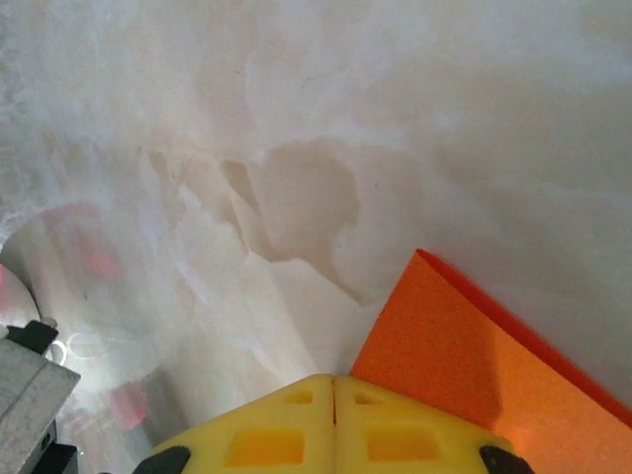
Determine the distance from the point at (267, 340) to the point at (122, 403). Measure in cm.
about 13.7 centimetres
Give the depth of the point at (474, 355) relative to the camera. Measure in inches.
about 2.6 inches
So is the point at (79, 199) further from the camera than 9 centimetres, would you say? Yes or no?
yes
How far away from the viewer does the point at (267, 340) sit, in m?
about 0.109 metres
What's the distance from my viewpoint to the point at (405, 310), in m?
about 0.074 metres
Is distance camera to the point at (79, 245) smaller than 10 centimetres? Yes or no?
no
